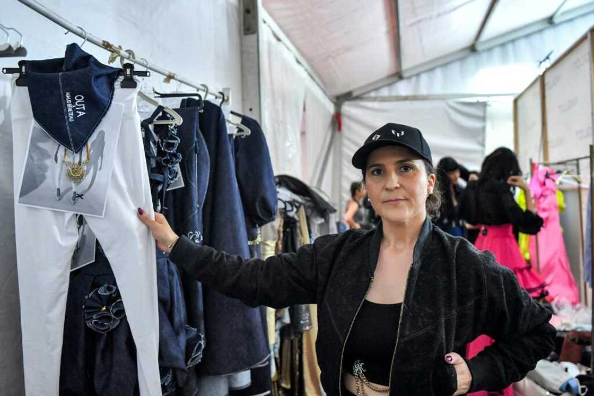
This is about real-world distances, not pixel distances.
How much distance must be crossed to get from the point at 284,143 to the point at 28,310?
237cm

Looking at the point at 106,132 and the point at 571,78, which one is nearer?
the point at 106,132

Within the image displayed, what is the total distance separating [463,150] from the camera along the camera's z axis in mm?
5980

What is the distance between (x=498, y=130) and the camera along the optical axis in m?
5.99

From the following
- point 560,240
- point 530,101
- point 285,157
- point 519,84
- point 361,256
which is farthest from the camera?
point 519,84

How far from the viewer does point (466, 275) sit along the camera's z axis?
104cm

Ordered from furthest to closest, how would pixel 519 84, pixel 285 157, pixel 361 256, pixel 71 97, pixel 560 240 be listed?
pixel 519 84 → pixel 560 240 → pixel 285 157 → pixel 361 256 → pixel 71 97

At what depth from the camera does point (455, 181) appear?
358 centimetres

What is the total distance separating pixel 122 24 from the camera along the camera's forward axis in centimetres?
142

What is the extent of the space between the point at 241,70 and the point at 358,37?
6.13 ft

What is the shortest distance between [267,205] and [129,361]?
71cm

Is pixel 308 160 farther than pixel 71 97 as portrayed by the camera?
Yes

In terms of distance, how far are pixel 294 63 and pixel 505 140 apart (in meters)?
3.83

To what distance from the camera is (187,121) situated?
122 centimetres

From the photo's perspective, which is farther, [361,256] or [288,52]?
[288,52]

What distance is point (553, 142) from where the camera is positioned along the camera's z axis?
388cm

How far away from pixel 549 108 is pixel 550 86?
206mm

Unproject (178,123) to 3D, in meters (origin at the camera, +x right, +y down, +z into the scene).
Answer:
(-0.33, -0.21, 1.18)

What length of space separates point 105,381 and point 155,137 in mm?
622

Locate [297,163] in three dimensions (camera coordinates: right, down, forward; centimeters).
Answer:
(0, -29, 352)

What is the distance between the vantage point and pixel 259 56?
2389mm

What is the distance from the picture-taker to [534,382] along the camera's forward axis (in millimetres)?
2127

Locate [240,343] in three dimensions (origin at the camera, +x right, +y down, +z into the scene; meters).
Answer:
(-0.17, 0.45, 1.30)
